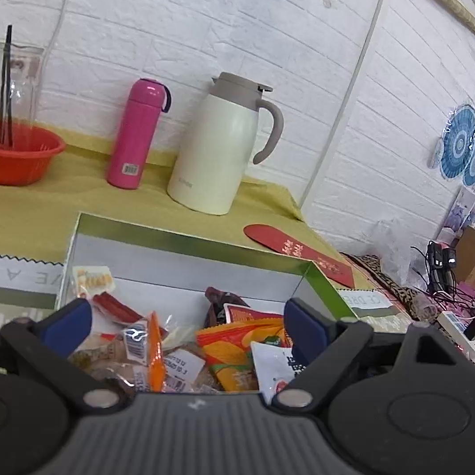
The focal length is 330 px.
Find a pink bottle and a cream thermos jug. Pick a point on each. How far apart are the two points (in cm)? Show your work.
Pink bottle: pixel (138, 133), depth ~ 55.4 cm
Cream thermos jug: pixel (222, 145), depth ~ 57.3 cm
Difference across the image ~ 14.7 cm
Depth difference = 57.3 - 55.4 = 1.9 cm
Straight-line distance = sqrt(difference across the image**2 + depth difference**2) = sqrt(14.7**2 + 1.9**2) = 14.8 cm
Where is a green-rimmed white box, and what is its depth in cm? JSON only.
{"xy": [189, 244], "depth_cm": 34.0}
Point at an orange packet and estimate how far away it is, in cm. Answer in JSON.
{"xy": [228, 352], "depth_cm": 22.7}
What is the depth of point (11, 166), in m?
0.411
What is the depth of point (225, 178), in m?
0.600
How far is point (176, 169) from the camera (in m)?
0.618
